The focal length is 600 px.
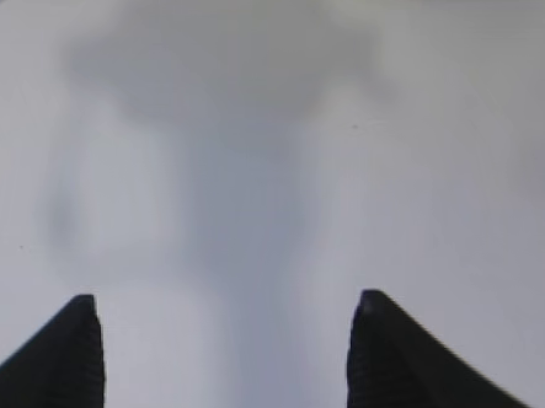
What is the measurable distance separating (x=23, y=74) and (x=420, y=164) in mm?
225

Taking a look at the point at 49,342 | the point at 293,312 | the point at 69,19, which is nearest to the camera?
the point at 49,342

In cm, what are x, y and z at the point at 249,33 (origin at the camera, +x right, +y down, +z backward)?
(-1.3, -9.5, -33.3)

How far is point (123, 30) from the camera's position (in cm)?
32.1

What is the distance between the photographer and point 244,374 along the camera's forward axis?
0.340m

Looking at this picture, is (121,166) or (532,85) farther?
(532,85)

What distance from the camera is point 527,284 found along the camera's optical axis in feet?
1.208

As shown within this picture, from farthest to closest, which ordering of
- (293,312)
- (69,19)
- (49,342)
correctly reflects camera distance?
1. (293,312)
2. (69,19)
3. (49,342)

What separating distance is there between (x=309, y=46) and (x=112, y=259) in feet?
0.530

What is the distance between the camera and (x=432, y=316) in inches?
14.11

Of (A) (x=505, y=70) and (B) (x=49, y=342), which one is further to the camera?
(A) (x=505, y=70)

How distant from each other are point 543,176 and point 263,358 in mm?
194

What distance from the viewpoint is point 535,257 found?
14.51 inches

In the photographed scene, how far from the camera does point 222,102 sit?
33.2cm

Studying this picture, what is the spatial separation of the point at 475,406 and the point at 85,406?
0.204ft

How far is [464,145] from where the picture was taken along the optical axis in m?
0.359

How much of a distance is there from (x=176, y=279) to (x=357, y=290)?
4.05 inches

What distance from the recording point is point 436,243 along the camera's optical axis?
1.173 feet

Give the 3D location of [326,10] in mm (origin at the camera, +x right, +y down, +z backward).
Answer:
(30, -109, -341)

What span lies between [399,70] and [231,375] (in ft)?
0.645

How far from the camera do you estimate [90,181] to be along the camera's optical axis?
1.052 ft

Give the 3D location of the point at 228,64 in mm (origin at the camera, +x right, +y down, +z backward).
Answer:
(-25, -78, -332)
